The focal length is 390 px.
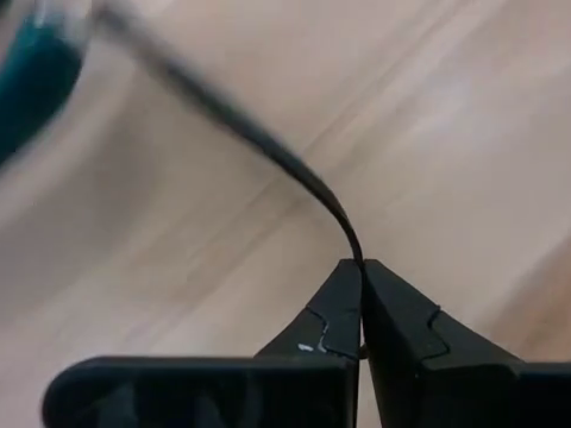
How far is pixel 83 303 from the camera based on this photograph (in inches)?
4.89

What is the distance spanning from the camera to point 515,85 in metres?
0.12

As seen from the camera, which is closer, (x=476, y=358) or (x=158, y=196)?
(x=476, y=358)

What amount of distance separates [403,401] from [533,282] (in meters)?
0.09

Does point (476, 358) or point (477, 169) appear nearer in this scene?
point (476, 358)

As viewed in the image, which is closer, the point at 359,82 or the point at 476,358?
the point at 476,358

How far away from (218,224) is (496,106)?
9.6 cm

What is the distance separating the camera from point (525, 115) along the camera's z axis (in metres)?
0.12

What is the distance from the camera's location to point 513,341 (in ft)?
0.41

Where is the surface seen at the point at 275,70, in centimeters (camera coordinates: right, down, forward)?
(-0.3, -4.3, 11.6)

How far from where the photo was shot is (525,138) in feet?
0.39

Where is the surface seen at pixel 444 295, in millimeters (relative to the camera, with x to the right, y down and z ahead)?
(53, 27, 125)

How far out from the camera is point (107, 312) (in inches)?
4.90

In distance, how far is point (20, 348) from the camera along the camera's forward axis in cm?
12.6

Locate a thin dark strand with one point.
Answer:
[237, 125]

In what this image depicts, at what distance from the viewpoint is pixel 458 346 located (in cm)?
5.8

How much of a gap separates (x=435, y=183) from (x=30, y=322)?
0.13 m

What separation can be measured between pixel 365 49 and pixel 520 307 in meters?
0.10
